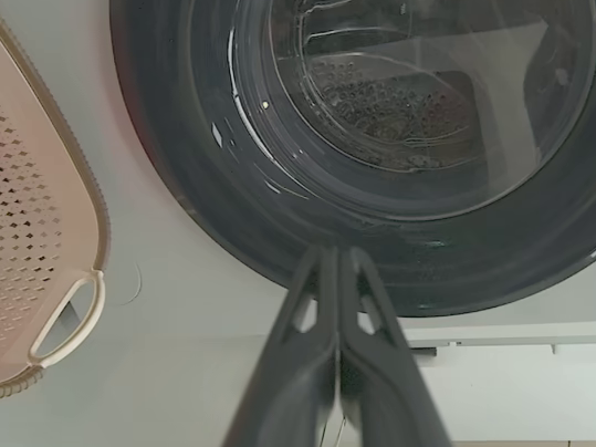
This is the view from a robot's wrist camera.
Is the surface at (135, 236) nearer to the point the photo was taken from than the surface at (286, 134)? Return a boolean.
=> false
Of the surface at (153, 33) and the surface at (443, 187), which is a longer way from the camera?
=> surface at (443, 187)
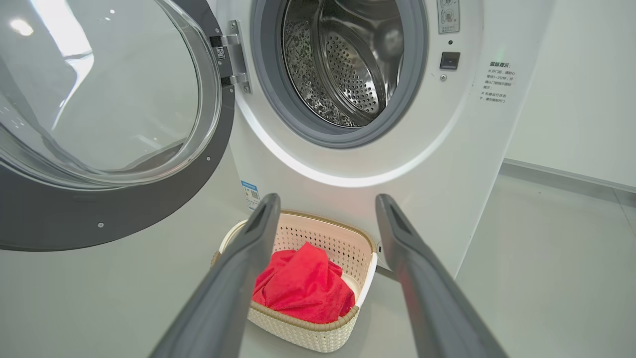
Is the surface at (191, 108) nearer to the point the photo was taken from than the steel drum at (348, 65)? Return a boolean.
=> true
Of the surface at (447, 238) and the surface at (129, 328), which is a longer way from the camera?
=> surface at (129, 328)
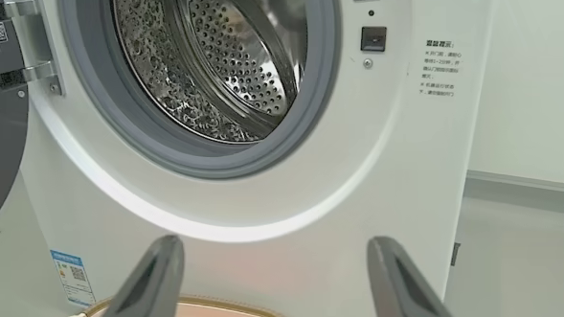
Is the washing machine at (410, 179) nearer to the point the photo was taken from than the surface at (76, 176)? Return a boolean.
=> true
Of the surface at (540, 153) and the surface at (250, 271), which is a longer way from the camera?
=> surface at (540, 153)
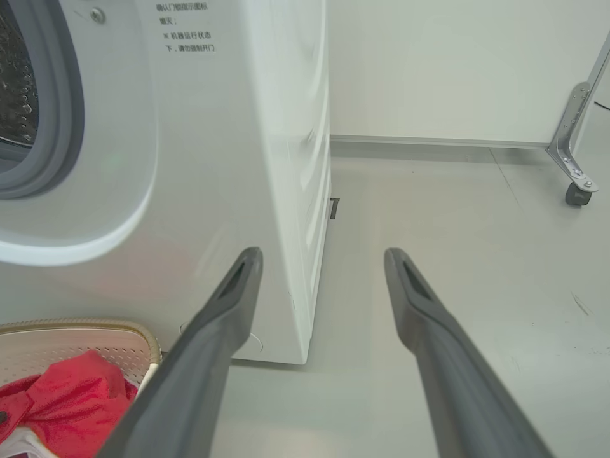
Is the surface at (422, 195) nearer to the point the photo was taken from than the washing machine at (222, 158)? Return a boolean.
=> false
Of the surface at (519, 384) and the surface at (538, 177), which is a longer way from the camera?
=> surface at (538, 177)
